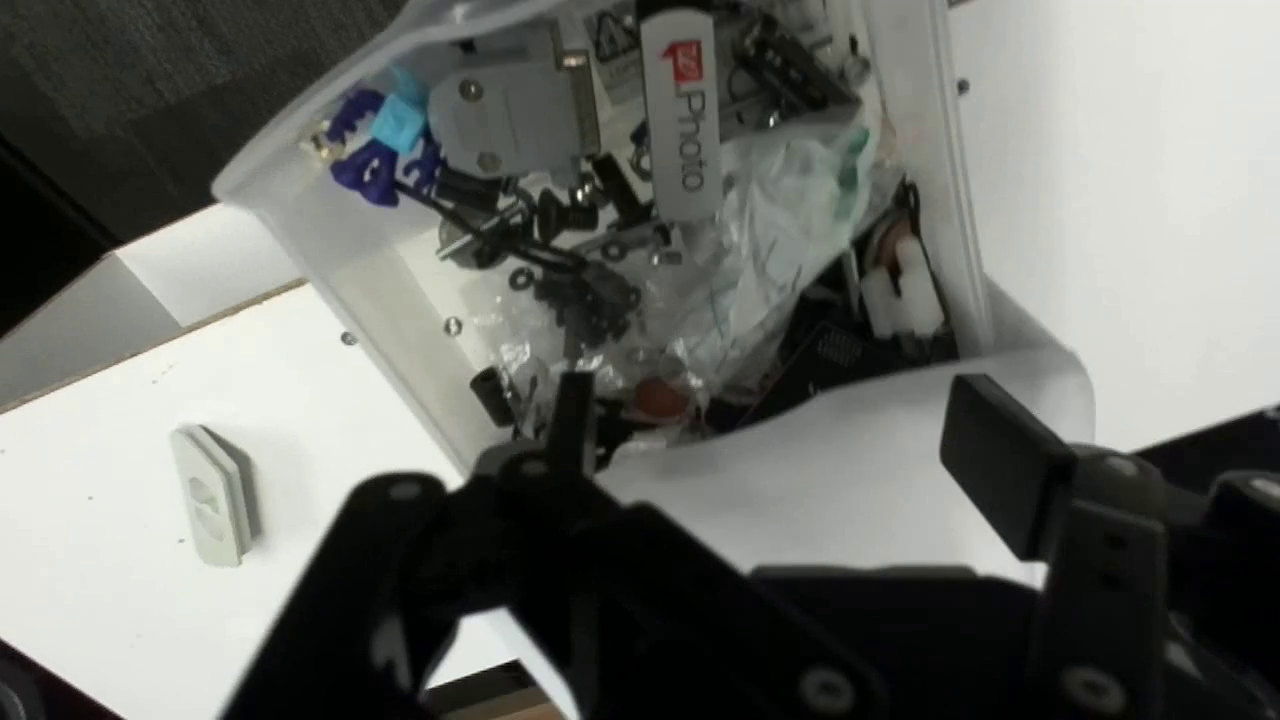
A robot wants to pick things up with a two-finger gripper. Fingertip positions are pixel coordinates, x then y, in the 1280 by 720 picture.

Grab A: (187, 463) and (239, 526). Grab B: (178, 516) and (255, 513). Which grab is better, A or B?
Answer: B

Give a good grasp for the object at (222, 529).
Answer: [[166, 493], [261, 497]]

